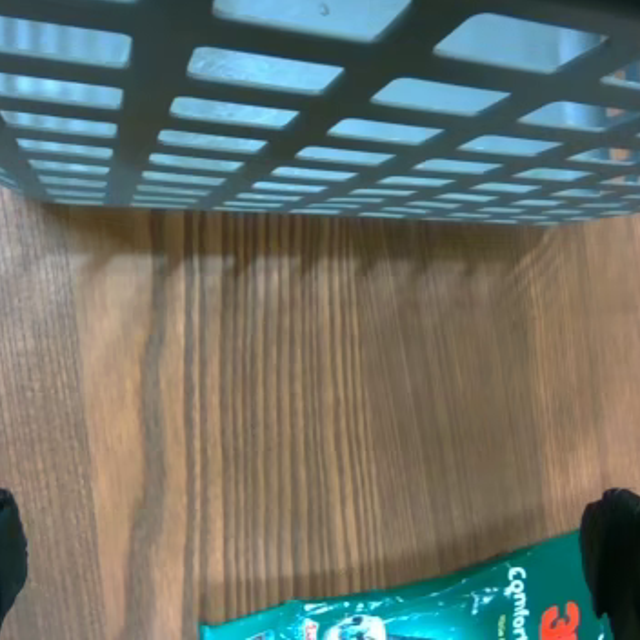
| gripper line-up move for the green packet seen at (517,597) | 122 millimeters to the right / 230 millimeters down. |
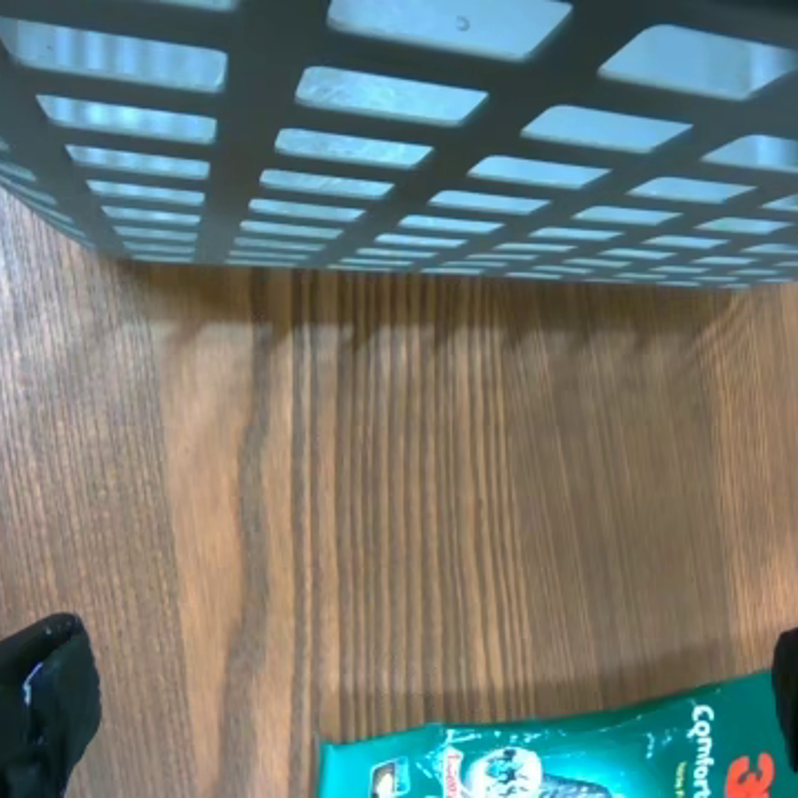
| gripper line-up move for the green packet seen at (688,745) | 117 millimeters to the right / 228 millimeters down. |
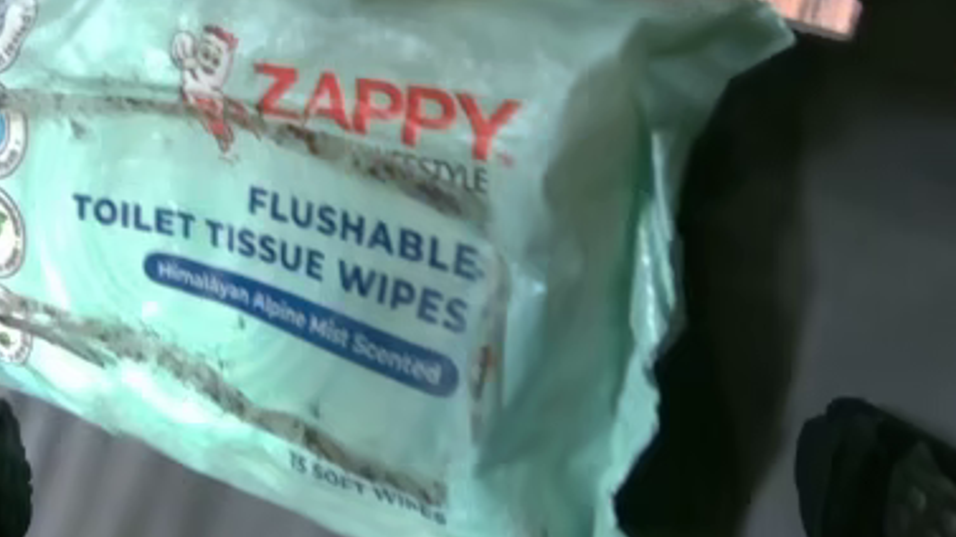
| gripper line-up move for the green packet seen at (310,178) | 14 millimeters to the left / 25 millimeters up. |
